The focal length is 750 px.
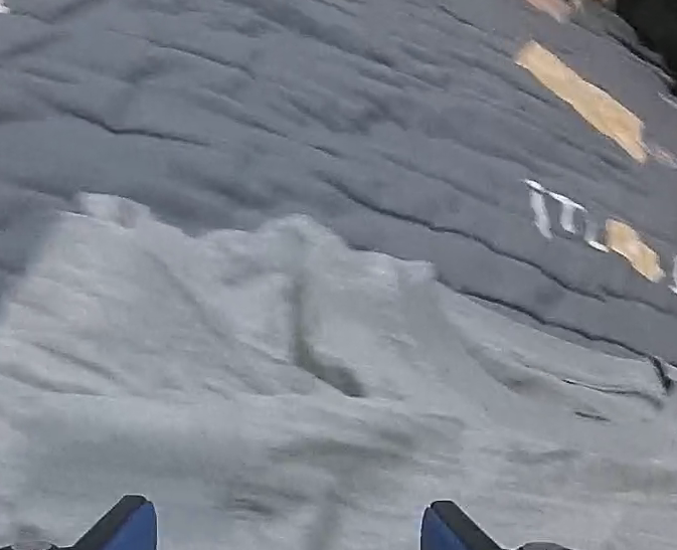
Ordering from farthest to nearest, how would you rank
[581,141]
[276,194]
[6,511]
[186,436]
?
[581,141]
[276,194]
[186,436]
[6,511]

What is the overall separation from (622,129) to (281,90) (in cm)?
58.0

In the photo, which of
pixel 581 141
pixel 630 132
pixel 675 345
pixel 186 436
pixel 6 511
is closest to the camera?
pixel 6 511

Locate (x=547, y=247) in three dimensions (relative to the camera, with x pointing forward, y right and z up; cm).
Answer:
(48.5, 13.8, 1.9)

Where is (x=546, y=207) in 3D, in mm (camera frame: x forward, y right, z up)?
(535, 152, 50)

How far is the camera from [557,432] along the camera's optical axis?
32.7 cm

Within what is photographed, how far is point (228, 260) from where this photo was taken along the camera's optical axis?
0.965 feet

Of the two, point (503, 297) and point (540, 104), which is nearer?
point (503, 297)

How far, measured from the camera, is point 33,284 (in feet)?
0.758

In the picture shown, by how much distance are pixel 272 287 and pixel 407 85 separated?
0.343m

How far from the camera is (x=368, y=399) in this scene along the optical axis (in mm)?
260

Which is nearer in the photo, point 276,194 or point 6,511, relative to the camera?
point 6,511

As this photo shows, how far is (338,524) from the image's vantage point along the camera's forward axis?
0.729ft

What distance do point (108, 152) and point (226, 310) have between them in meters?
0.118

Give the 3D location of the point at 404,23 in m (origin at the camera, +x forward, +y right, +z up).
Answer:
(0.751, 0.071, 0.261)

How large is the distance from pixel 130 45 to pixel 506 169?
0.285m

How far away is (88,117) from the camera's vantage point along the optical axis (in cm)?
35.2

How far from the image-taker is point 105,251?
23.9 cm

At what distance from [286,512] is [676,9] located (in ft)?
5.452

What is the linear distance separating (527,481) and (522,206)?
26.7 centimetres

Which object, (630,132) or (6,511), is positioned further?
(630,132)

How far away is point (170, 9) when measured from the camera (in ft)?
1.613

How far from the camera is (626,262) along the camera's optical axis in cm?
54.2
